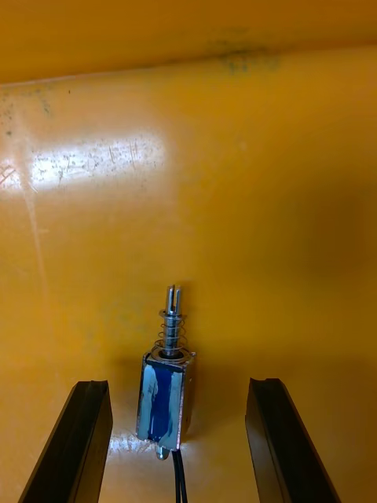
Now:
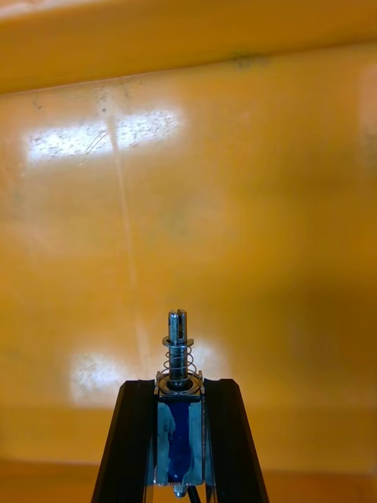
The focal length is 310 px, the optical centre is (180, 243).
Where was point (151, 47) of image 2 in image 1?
[70, 16]
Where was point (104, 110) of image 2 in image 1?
[9, 133]
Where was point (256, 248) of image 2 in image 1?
[258, 357]
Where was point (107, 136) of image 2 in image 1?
[15, 174]
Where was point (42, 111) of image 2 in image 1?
out of view
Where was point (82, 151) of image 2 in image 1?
out of view
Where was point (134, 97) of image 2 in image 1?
[59, 114]
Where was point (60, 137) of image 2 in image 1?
out of view
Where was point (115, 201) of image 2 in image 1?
[28, 279]
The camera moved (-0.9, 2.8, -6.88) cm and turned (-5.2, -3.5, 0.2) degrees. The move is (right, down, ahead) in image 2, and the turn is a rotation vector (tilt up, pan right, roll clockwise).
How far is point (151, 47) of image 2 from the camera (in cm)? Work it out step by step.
Same point in image 1: (70, 16)
Lens distortion: too large to triangulate
Depth by eye: about 13.7 cm
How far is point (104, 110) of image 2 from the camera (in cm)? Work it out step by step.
Same point in image 1: (9, 133)
Lens distortion: small
Corrected for the turn = (9, 133) rotated by (5.2, 3.5, -0.2) degrees = (27, 105)
Shift in x = 27 - 104 = -77 px
Pixels from centre = 27 - 180 = -153 px
Depth = (focal length * move right - pixels from centre * move ahead) / shift = (310 * (-0.9) - (-153) * (-6.88)) / (-77) = (-279 - 1052.64) / (-77) = -1331.64 / (-77) = 17.3 cm
